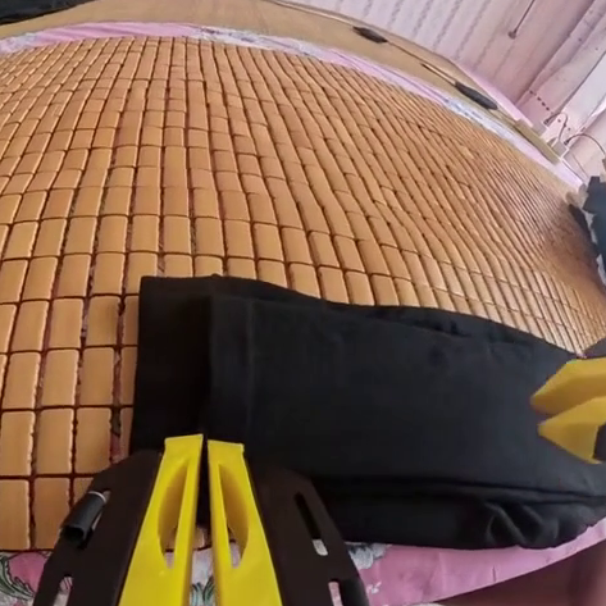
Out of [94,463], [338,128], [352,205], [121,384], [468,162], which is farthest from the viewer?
[468,162]

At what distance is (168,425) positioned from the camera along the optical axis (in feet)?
0.569

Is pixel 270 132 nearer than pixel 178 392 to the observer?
No

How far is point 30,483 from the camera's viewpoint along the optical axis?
13.5cm

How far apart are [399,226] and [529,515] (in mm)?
292

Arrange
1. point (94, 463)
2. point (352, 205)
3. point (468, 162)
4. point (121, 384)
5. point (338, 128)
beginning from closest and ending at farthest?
point (94, 463)
point (121, 384)
point (352, 205)
point (338, 128)
point (468, 162)

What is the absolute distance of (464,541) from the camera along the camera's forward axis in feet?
0.673

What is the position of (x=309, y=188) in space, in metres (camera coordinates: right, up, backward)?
(0.010, 0.116, -0.377)

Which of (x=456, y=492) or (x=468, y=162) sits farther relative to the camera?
(x=468, y=162)

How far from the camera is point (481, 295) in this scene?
0.385 metres

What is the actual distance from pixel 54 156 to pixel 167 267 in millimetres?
197

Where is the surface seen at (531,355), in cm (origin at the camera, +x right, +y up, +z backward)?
(23.2, -3.3, -33.9)

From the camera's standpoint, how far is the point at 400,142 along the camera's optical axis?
0.557 metres

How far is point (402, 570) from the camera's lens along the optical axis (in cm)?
19.8

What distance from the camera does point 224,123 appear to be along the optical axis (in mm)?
414

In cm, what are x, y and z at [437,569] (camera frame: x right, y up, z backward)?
(11.2, -17.9, -21.0)

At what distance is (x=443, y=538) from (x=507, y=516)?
58 mm

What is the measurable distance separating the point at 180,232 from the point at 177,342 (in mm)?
109

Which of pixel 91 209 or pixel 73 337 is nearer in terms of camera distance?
pixel 73 337

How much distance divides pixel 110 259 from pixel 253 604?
0.244 metres

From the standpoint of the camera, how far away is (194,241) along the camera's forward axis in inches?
10.88

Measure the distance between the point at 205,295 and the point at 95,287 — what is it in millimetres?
77

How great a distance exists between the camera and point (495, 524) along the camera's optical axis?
21.0 cm
